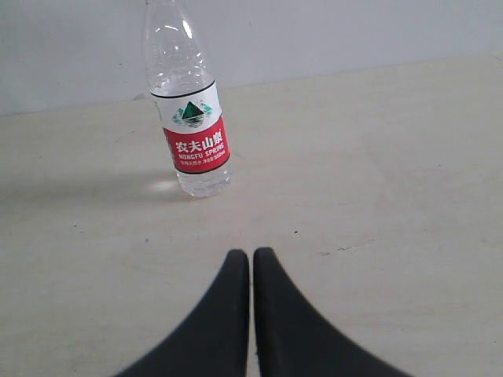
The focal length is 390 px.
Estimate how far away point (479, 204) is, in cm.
38.4
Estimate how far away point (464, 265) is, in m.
0.326
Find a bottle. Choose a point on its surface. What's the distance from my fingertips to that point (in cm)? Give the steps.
Where the fingertips would meet: at (248, 273), depth ≈ 12.0 cm
Bottle: at (182, 82), depth ≈ 36.2 cm
Forward = object depth − fingertip depth = 36.2 − 12.0 = 24.2 cm
Right of the fingertips ≈ -6.3 cm
Down from the fingertips ≈ -11.4 cm
Distance = √(forward² + right² + down²) = √(24.2² + (-6.3)² + (-11.4)²) = 27.5 cm
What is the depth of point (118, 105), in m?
0.688
